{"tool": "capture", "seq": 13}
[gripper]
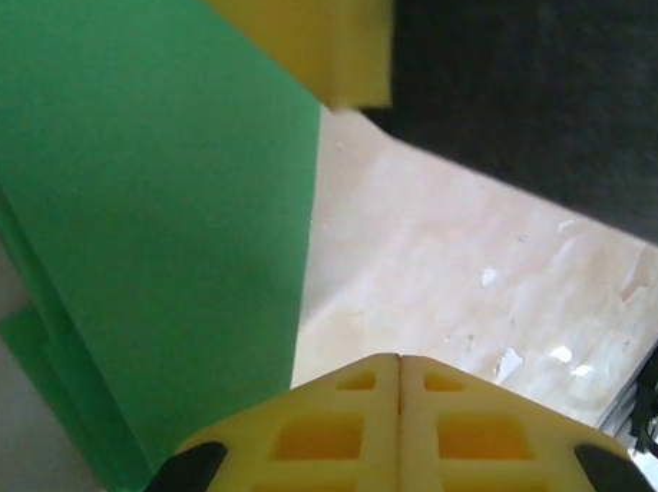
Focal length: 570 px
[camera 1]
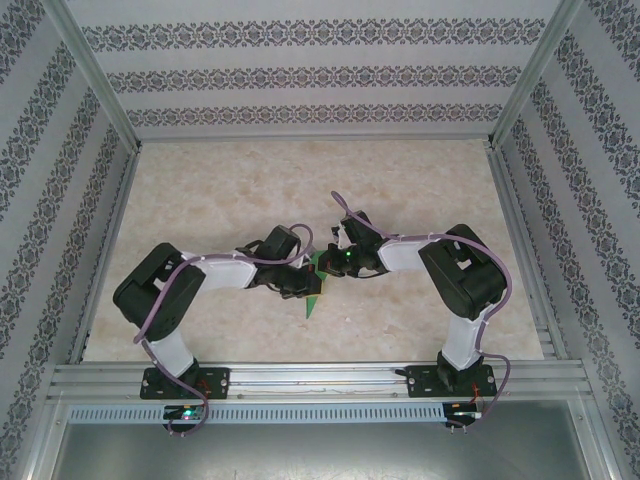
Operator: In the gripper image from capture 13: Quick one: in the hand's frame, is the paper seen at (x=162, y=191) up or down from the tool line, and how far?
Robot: 3.7 cm up
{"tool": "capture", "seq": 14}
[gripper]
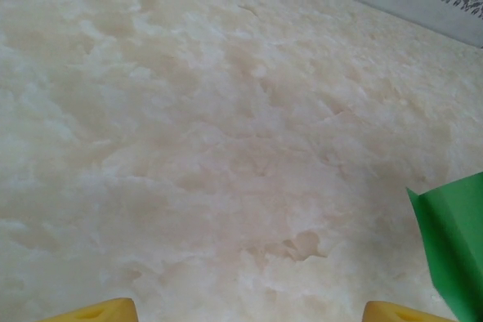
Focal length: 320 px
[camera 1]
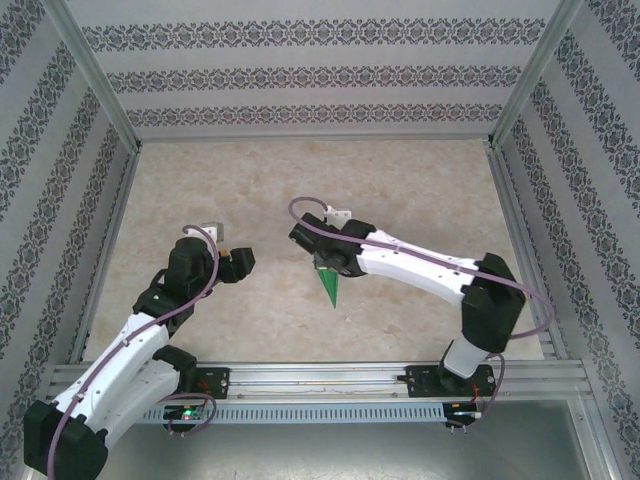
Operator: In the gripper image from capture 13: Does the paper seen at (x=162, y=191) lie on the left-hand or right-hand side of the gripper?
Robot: left
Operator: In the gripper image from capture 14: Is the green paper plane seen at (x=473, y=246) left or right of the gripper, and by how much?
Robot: 15.2 cm to the right
